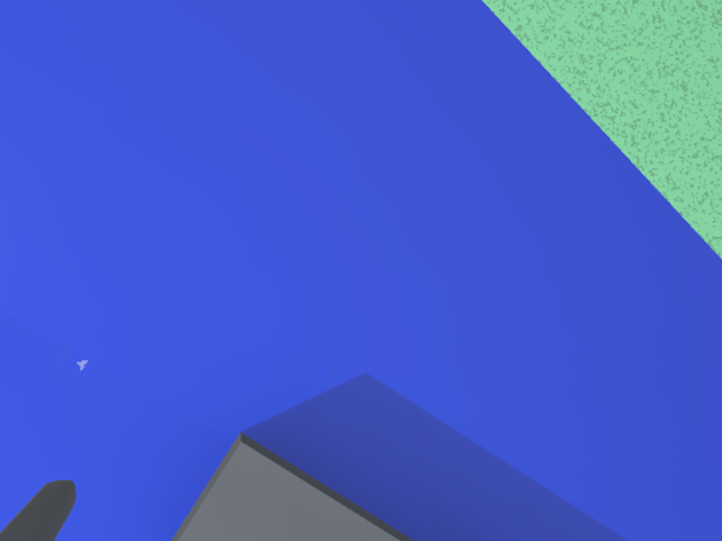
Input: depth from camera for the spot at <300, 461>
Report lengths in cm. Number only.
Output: 23.9
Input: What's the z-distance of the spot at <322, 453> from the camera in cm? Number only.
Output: 24.0
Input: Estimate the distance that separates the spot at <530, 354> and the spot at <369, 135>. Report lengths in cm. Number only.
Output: 8.7
